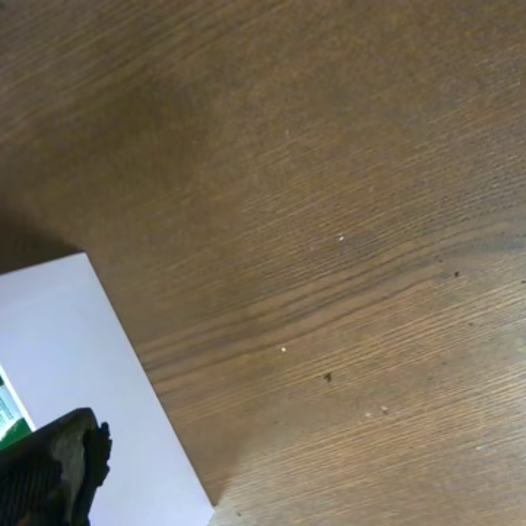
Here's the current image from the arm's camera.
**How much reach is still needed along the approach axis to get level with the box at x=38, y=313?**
Around 13.0 centimeters to go.

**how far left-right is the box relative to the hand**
Something like 14.5 centimeters left.

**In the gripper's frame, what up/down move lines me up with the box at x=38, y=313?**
Move 5.0 centimeters down.

